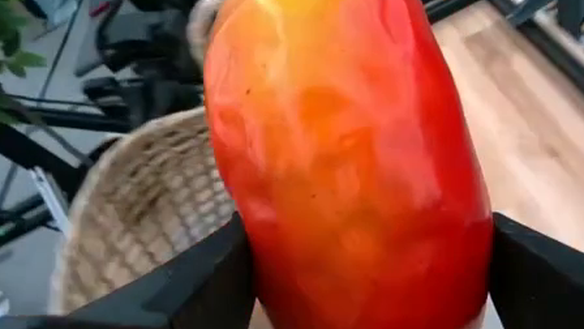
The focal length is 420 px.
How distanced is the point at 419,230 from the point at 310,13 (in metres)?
0.04

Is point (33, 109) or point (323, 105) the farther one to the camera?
point (33, 109)

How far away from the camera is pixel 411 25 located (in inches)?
3.14

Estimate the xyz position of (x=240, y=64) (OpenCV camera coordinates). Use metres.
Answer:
(-0.010, -0.020, 0.085)

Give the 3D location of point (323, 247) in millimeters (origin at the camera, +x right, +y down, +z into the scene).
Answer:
(6, 16, 81)

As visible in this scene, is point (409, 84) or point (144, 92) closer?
point (409, 84)

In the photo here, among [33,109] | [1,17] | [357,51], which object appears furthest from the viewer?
[33,109]

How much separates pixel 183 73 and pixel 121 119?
10.8cm

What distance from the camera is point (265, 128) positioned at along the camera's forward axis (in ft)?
0.27

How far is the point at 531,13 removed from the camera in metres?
0.51

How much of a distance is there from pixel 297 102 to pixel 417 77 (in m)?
0.02

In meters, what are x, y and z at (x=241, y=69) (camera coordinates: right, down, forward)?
(-0.010, -0.019, 0.085)

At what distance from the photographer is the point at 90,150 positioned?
648 millimetres

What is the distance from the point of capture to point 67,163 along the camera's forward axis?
718 millimetres

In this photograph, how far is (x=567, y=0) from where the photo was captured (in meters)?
0.50

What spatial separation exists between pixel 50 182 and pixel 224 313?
0.72m

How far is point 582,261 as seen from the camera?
0.234 ft

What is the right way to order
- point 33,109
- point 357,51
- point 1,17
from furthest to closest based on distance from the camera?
point 33,109 → point 1,17 → point 357,51

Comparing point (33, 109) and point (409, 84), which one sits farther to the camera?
point (33, 109)

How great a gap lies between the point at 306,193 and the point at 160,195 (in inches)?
16.39

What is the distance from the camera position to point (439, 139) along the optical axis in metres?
0.08

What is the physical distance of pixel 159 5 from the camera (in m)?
0.47

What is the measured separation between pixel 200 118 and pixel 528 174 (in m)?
0.34
